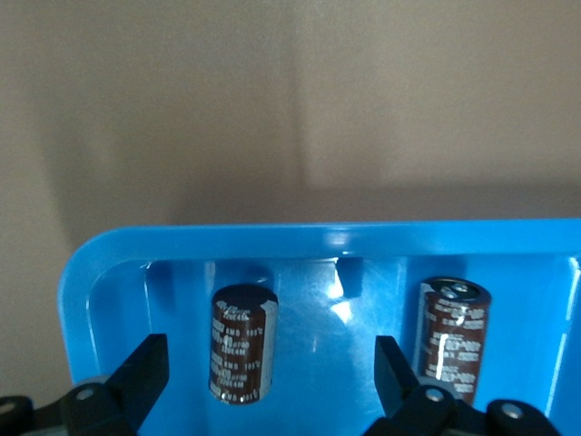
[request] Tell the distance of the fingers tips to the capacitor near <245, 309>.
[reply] 1.2 in
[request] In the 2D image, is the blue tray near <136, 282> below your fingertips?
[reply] no
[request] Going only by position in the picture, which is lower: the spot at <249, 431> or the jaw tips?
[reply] the spot at <249, 431>
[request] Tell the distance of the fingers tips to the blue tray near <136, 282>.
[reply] 2.8 in
